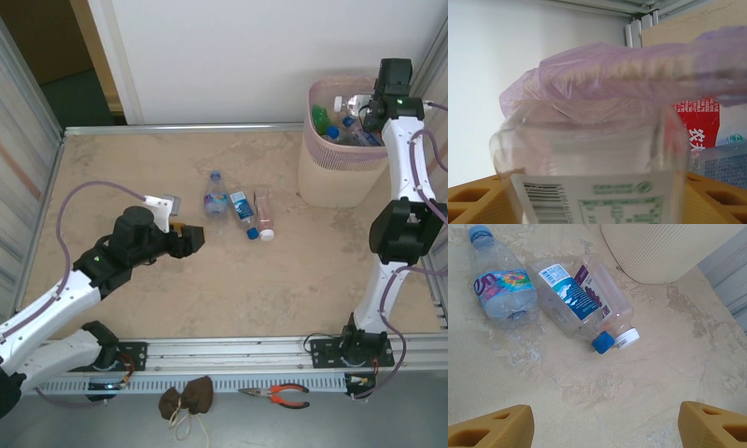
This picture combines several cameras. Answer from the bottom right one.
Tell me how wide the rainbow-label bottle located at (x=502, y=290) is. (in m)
0.070 metres

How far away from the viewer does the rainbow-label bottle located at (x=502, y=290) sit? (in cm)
26.8 centimetres

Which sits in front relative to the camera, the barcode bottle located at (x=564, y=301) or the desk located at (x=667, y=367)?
the barcode bottle

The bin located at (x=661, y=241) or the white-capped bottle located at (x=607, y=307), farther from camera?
the bin

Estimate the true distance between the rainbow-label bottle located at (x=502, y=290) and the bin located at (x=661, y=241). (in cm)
28.4 centimetres

